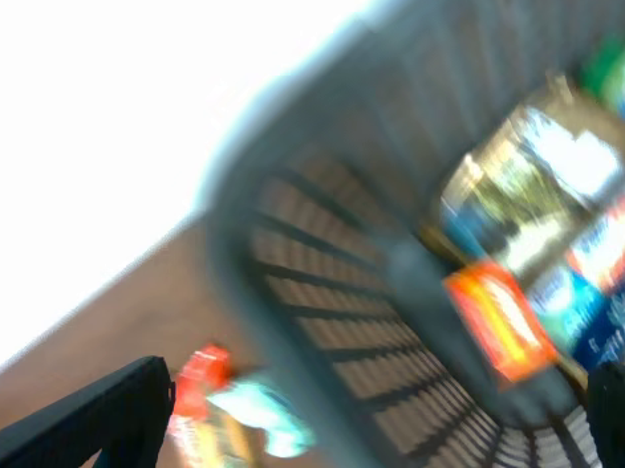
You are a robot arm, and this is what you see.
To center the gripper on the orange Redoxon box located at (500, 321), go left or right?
Right

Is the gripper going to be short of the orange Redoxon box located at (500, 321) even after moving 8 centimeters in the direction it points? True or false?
True

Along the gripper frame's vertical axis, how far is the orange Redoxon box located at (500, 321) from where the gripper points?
Down 9.9 centimeters

